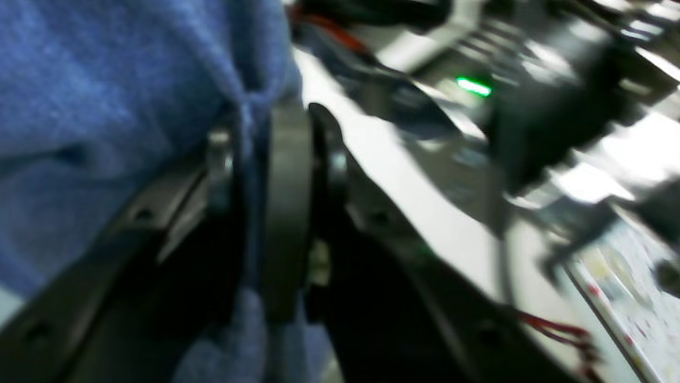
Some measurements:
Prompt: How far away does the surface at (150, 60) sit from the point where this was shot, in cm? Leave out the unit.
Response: 11

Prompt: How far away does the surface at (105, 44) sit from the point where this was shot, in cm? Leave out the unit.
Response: 11

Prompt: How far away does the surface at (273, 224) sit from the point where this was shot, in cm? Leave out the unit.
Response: 9

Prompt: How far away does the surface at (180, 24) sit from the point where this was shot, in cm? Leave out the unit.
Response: 10

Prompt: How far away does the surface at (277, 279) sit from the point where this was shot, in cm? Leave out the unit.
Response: 10

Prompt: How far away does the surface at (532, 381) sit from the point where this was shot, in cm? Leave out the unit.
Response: 6

